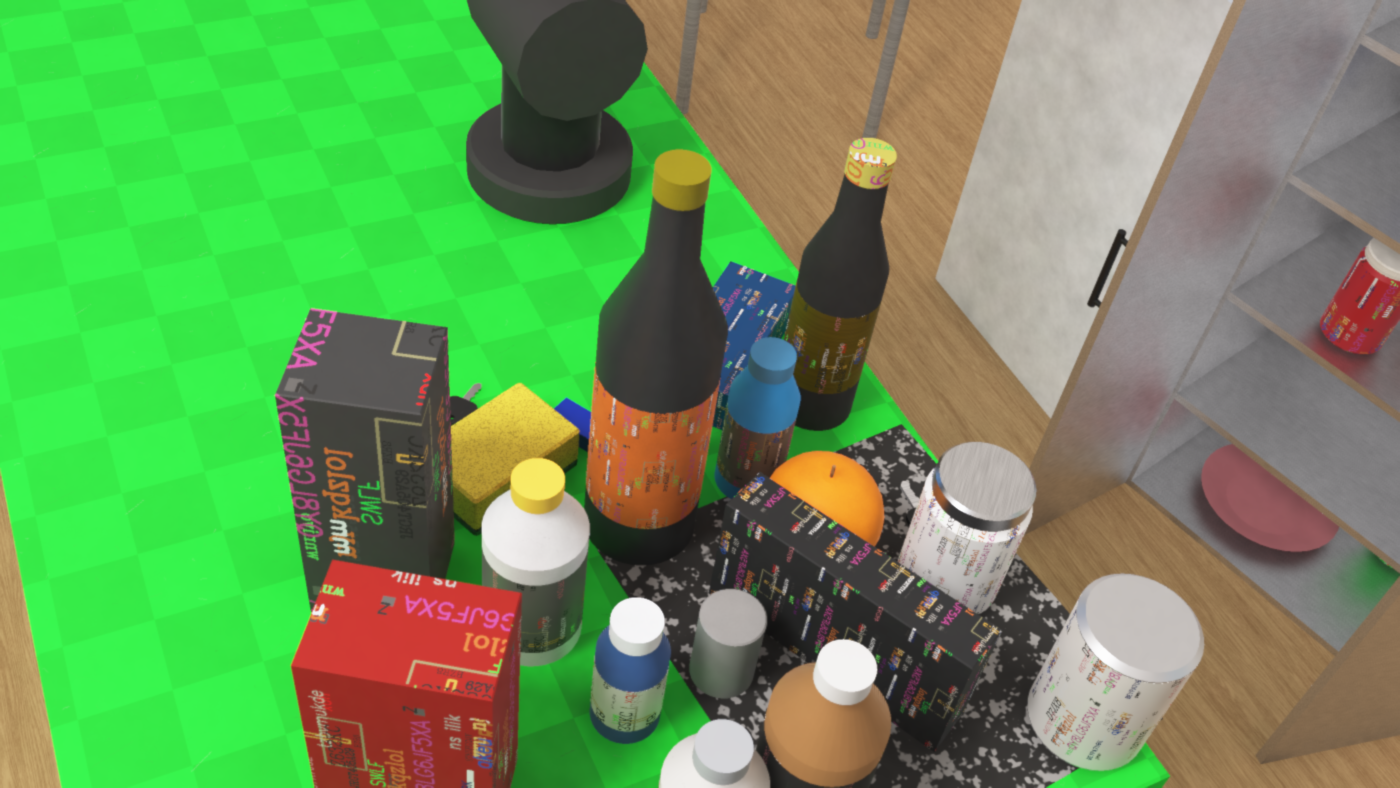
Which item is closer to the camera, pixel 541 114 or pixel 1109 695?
pixel 1109 695

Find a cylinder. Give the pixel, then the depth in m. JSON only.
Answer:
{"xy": [727, 643], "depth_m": 0.819}

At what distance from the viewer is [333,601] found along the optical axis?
0.68 m

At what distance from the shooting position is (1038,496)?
206.2 cm

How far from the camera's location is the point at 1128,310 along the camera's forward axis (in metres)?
1.80

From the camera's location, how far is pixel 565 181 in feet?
3.72

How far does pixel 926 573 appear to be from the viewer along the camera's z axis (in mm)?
897

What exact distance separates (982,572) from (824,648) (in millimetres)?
209

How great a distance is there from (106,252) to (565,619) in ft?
1.65

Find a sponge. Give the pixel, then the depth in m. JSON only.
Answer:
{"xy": [503, 447], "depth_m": 0.933}

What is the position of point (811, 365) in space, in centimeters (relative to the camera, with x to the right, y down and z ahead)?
(7.8, -2.0, 97.9)

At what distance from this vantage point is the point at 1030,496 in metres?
0.86

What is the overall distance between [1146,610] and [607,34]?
0.56 m

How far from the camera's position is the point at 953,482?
85.9cm

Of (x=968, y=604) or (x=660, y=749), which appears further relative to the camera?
(x=968, y=604)

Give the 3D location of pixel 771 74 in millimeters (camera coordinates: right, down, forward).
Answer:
(149, -667, 2919)

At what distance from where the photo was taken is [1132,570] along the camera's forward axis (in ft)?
6.95

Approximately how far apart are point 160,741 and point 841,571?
0.41 m

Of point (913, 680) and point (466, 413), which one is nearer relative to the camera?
point (913, 680)
